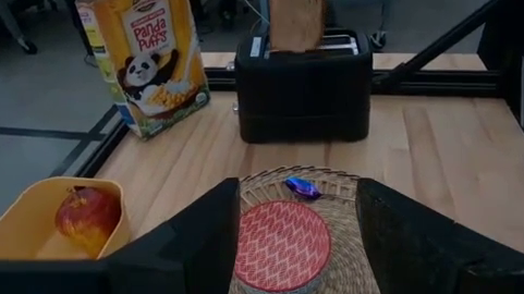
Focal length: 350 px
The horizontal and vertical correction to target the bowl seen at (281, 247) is 0.1 centimetres to the left and 19.4 centimetres down.
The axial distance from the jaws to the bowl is 22.9 centimetres.
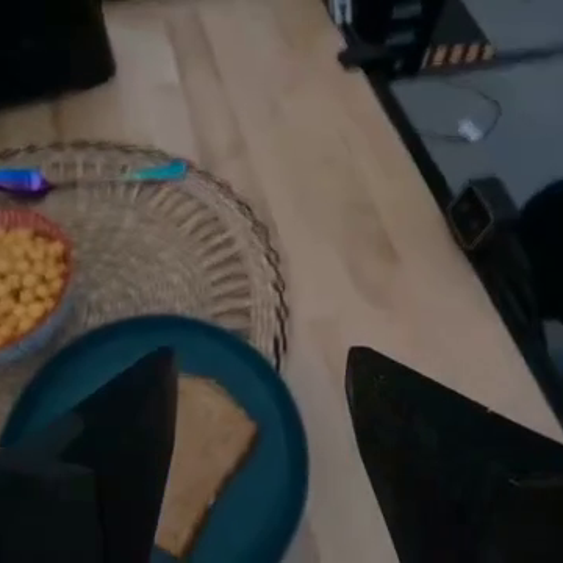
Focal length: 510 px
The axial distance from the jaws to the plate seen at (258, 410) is 20.3 centimetres.
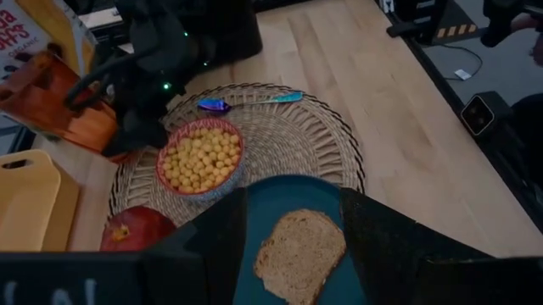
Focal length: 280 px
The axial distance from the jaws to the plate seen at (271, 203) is 21.9 centimetres.
